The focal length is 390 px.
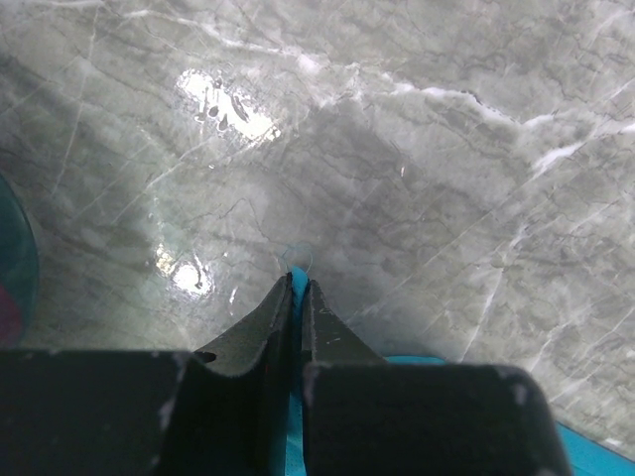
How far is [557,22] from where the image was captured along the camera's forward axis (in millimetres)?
140

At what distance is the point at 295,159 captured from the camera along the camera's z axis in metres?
0.144

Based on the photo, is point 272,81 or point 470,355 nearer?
point 272,81

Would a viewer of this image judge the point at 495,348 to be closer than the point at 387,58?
No

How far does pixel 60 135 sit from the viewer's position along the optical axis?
0.137 metres

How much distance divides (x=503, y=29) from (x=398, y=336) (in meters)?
0.123

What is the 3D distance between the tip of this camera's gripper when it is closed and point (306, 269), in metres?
0.007

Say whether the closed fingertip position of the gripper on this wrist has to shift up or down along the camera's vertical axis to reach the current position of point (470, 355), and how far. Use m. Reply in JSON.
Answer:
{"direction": "down", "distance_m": 0.031}

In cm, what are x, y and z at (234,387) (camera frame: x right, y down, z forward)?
(-0.9, 1.6, 4.3)

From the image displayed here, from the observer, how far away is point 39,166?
0.139 metres

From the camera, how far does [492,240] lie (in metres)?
0.155

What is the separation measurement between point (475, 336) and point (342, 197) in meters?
0.082

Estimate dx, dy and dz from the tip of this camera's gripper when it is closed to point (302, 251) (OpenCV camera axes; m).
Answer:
(0.001, -0.013, 0.002)

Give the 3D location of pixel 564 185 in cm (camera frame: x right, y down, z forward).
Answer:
(9.8, -2.2, 15.2)

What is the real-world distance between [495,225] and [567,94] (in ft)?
0.182

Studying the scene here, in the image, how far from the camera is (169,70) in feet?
0.444

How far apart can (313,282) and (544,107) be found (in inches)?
4.32

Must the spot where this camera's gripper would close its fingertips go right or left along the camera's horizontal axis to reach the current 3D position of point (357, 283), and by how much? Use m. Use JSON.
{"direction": "right", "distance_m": 0.022}

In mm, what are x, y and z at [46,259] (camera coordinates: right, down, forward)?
(-102, 7, 145)

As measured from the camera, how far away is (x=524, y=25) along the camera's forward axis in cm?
14.0

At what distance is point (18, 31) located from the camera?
130 mm

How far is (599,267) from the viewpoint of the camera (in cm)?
16.0

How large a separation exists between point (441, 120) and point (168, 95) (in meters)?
0.100

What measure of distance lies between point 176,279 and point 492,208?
127mm
